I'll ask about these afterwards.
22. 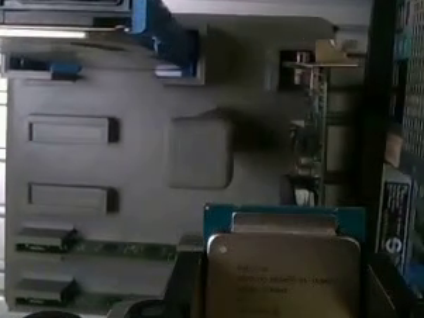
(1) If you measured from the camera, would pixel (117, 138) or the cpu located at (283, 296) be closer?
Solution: cpu located at (283, 296)
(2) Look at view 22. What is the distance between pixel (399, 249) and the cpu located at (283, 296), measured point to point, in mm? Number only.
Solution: 234
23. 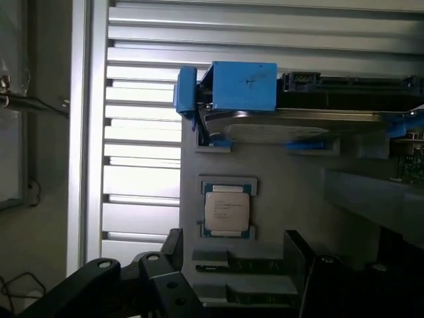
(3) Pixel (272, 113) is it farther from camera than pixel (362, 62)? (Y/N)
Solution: N
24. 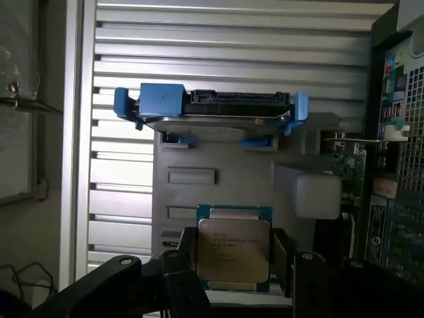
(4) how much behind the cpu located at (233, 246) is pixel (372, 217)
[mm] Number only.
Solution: 156
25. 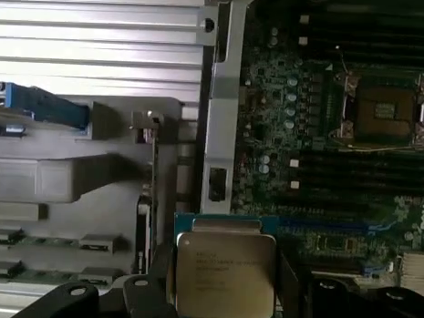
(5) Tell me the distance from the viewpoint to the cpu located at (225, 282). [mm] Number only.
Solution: 136
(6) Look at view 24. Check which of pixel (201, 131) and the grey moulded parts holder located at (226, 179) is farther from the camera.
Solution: grey moulded parts holder located at (226, 179)
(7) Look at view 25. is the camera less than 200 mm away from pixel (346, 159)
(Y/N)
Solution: N
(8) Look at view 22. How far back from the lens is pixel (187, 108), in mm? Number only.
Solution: 366
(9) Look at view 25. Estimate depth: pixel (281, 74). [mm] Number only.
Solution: 357
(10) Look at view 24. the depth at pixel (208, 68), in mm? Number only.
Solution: 311
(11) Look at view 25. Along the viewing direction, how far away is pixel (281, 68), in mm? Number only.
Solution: 357
